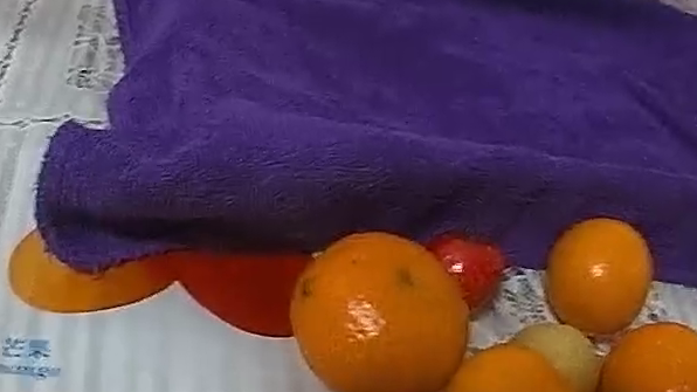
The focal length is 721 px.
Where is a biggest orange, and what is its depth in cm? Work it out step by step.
Position in the image: (380, 318)
Endpoints: (300, 274), (457, 367)
Span in the image = √((457 − 300)² + (367 − 274)²) = 182 px
Actual span ≈ 4.1 cm
Distance = focal length × actual span ÷ span in the image = 721 × 4.1 ÷ 182 = 16.2 cm
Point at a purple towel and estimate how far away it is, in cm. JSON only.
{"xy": [448, 104], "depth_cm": 27.8}
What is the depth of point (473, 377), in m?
0.15
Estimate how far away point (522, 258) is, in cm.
21.5
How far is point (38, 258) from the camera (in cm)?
18.0
